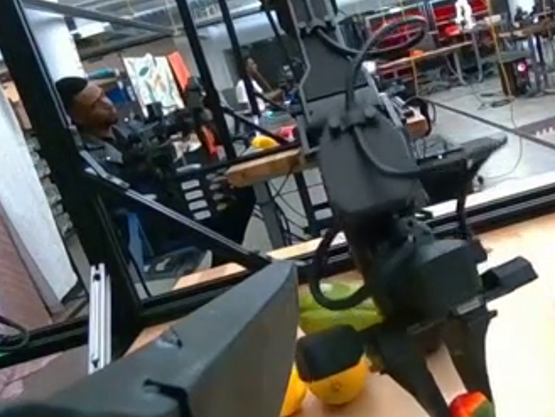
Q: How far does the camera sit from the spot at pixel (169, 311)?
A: 890 mm.
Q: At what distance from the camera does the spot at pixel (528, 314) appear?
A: 515 mm.
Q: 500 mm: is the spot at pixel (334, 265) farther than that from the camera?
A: Yes.
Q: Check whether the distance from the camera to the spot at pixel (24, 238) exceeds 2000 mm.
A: Yes.
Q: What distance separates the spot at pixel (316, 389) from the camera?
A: 489 mm.
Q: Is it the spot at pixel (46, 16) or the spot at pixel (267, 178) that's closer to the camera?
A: The spot at pixel (267, 178).
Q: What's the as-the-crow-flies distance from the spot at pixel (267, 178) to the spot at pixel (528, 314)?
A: 1917 mm.
